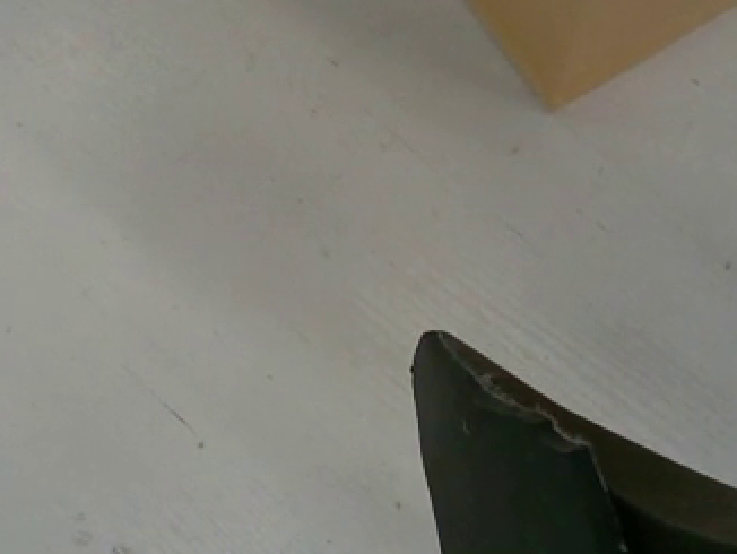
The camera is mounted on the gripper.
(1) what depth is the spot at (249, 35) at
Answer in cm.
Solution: 35.4 cm.
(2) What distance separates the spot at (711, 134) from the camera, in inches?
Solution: 13.2 in.
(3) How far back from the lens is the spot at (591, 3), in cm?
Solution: 26.4 cm.
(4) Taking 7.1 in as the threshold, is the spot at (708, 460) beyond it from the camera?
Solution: Yes.
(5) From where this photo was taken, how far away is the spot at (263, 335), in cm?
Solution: 32.6 cm.
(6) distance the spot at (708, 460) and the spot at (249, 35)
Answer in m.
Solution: 0.228 m.
